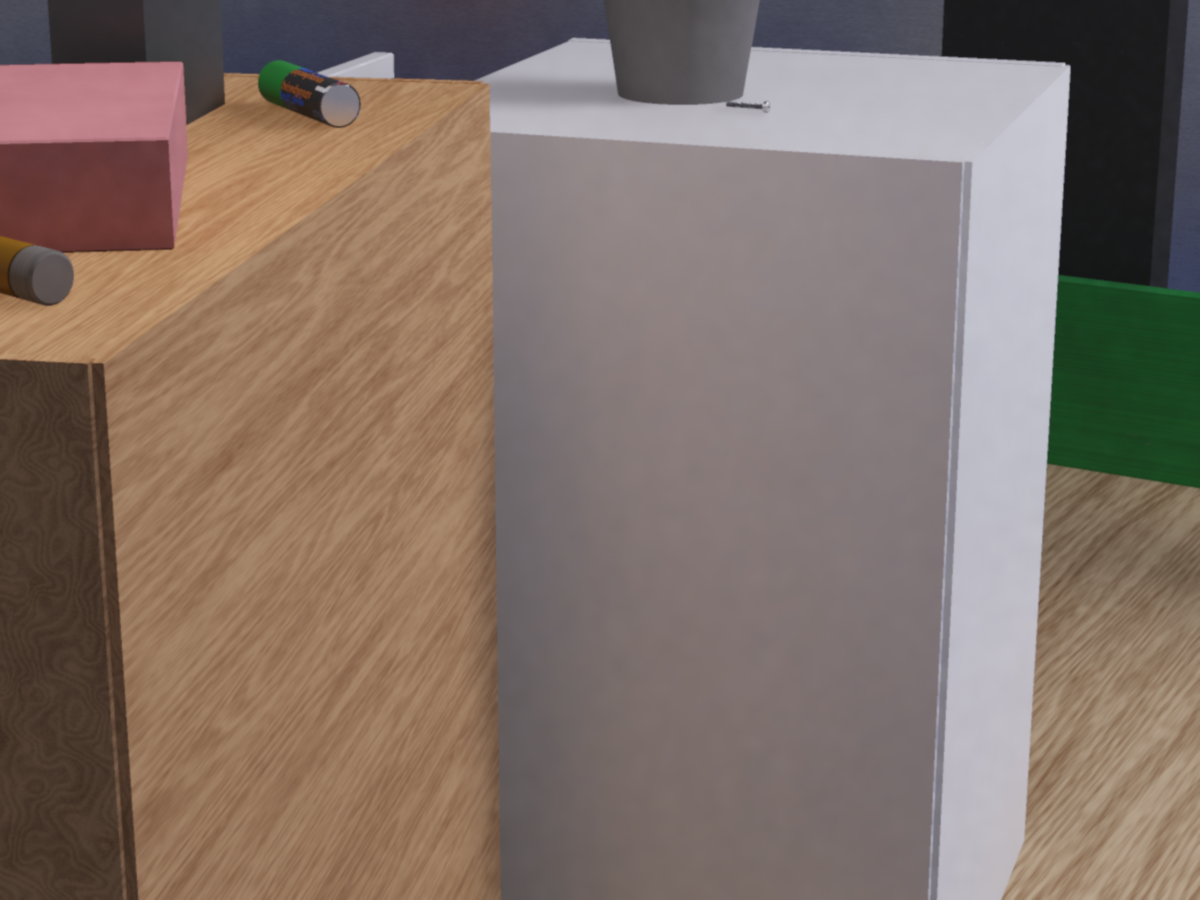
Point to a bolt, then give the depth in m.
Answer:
(750, 105), 1.195 m

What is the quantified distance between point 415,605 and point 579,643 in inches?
8.60

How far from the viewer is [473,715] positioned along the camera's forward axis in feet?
3.67

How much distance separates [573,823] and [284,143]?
0.44 m

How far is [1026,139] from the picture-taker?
121.4 cm

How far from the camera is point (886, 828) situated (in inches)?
46.50

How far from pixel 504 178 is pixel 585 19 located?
11.253 ft

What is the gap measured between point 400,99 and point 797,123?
0.22 m

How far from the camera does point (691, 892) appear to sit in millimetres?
1227

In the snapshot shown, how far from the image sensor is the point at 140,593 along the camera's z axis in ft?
2.25

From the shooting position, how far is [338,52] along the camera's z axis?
15.458ft

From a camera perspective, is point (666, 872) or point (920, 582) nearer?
point (920, 582)

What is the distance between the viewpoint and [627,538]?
118.1 centimetres

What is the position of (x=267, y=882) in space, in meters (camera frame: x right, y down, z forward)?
(-0.112, 0.145, 0.821)

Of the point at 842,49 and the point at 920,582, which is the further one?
the point at 842,49

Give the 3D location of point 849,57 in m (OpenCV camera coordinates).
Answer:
(0.139, -0.219, 1.360)

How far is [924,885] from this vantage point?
1.18 m

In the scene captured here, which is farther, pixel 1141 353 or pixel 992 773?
pixel 1141 353
